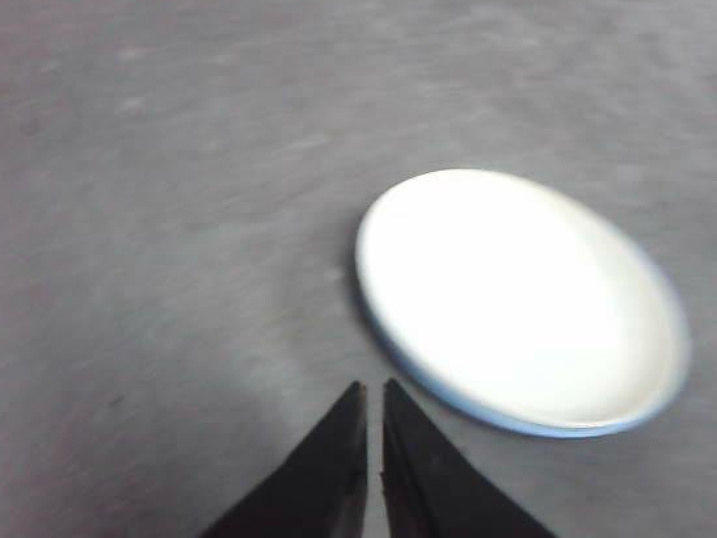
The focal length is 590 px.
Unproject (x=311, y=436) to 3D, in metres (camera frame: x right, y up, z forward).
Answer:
(-0.008, -0.027, 0.098)

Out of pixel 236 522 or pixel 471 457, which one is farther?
pixel 471 457

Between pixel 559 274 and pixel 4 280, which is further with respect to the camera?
pixel 559 274

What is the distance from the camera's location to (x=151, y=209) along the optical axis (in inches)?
16.18

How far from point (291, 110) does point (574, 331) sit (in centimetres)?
29.2

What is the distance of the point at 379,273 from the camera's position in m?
0.381

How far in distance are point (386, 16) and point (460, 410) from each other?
0.469m

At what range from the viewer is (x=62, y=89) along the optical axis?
48.2 centimetres

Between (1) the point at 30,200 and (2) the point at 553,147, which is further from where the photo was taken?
(2) the point at 553,147

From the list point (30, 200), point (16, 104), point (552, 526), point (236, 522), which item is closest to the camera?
point (236, 522)

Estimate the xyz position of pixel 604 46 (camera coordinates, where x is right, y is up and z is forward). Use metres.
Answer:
(0.282, 0.254, 0.671)

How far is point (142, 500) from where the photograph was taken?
0.286 m

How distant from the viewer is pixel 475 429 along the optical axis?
13.10 inches

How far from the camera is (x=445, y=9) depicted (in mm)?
674

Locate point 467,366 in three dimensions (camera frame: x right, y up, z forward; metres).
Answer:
(0.065, -0.059, 0.356)

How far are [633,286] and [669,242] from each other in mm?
78

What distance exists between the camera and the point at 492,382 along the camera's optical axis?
0.350 meters

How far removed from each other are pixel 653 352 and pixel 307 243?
23.4cm

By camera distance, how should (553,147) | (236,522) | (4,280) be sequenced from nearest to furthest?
1. (236,522)
2. (4,280)
3. (553,147)

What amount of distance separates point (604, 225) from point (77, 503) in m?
0.390

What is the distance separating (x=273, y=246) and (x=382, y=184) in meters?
0.108

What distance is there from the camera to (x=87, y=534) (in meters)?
0.273

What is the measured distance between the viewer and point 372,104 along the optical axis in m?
0.531
